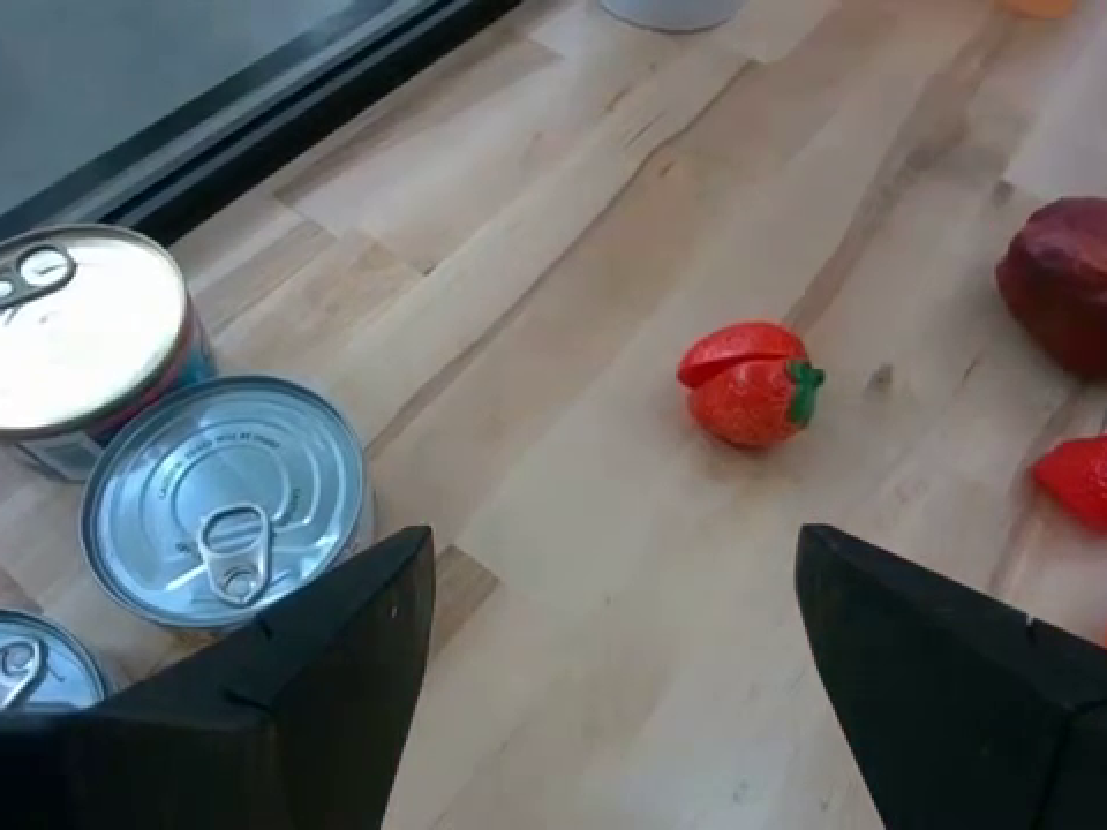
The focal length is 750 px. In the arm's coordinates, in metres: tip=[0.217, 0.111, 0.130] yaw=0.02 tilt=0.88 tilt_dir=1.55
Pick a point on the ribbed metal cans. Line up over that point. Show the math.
Ribbed metal cans: pixel (224, 508)
Where the gripper would land: (565, 718)
Error right in the image ≈ -0.107 m
Error up in the image ≈ 0.054 m
Image right, in the arm's axes = (cos(yaw), sin(yaw)) = (cos(0.02), sin(0.02)) = (1.000, 0.020)
Image up, in the arm's axes = (-sin(yaw), cos(yaw)) = (-0.020, 1.000)
Move = error right × image right + error up × image up = -0.107 × (1.000, 0.020) + 0.054 × (-0.020, 1.000) = (-0.108, 0.052) m
New position = tip + move = (0.217, 0.111) + (-0.108, 0.052) = (0.109, 0.163) m
Length of the move = √((-0.108)² + 0.052²) = 0.120 m
Lined up already (within 0.02 m)? 0.120 ≥ 0.02, so no
